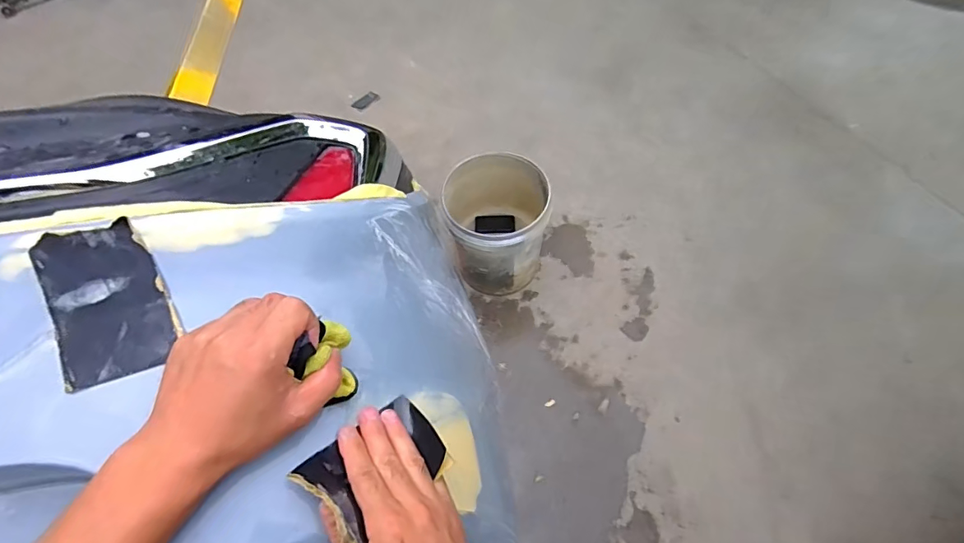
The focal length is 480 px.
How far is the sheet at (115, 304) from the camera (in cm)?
34.4
